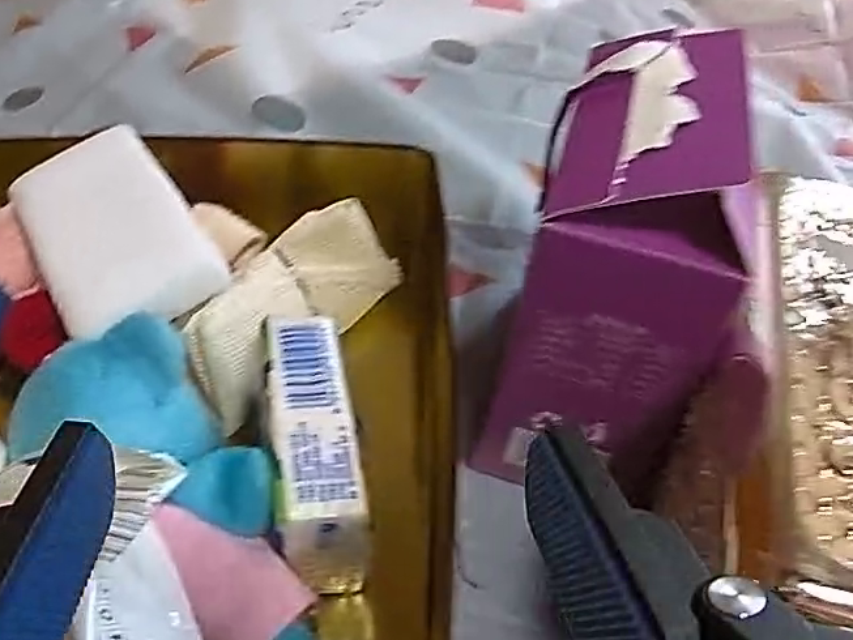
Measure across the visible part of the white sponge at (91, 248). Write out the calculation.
True size ~ 5.9 cm
Edge pixels: (40, 275), (186, 201)
Size in pixels = sqrt((186 - 40)**2 + (275 - 201)**2) = 164 px
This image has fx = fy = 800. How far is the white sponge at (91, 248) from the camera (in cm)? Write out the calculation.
Depth = focal length * true size / size in pixels = 800 * 5.9 / 164 = 28.8 cm
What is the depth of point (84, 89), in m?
0.496
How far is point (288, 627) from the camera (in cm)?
19.2
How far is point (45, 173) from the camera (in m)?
0.315
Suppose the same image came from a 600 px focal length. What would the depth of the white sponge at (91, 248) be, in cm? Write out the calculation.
Depth = focal length * true size / size in pixels = 600 * 5.9 / 164 = 21.6 cm
